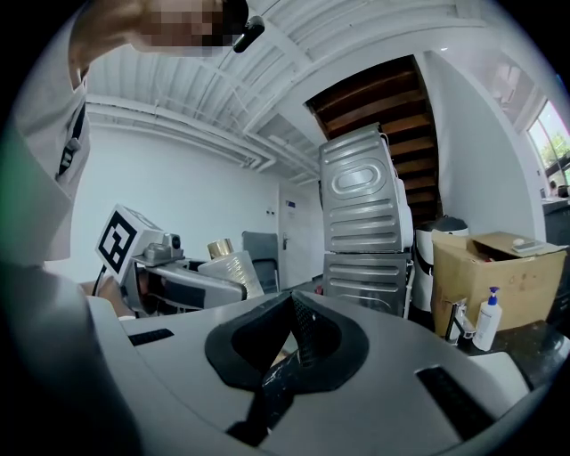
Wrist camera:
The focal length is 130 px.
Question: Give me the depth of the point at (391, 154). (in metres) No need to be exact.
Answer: Approx. 1.27 m

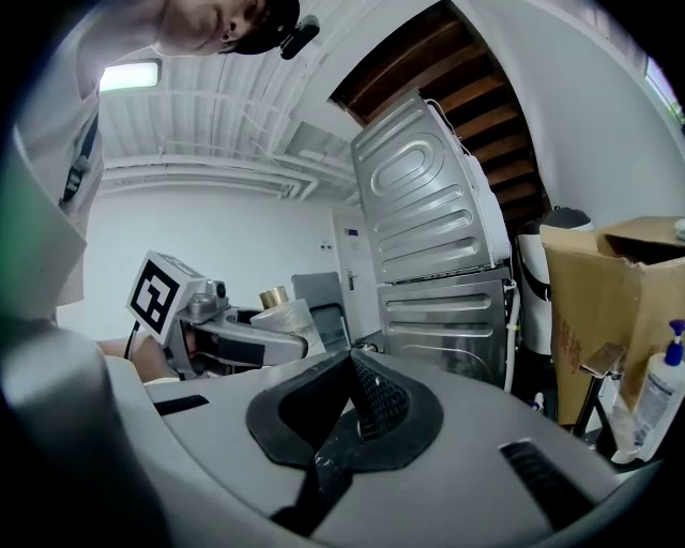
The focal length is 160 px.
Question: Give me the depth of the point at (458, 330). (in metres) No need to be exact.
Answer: Approx. 0.46 m

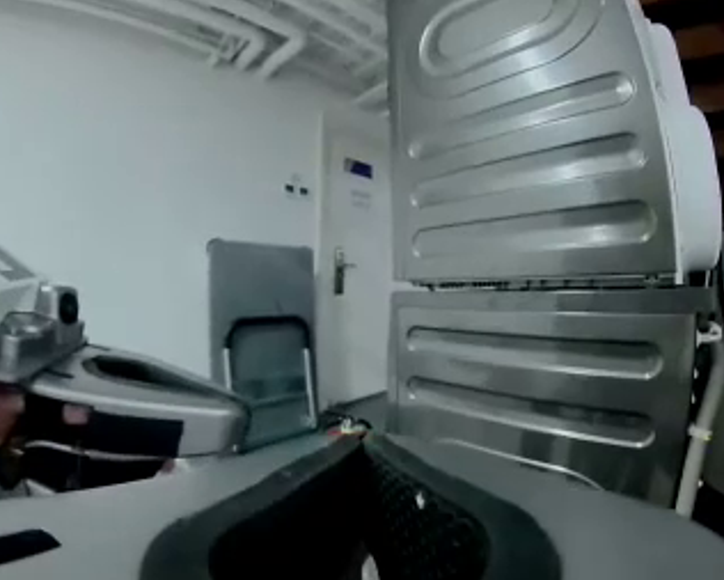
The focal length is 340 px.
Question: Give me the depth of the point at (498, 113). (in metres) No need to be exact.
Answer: Approx. 0.49 m

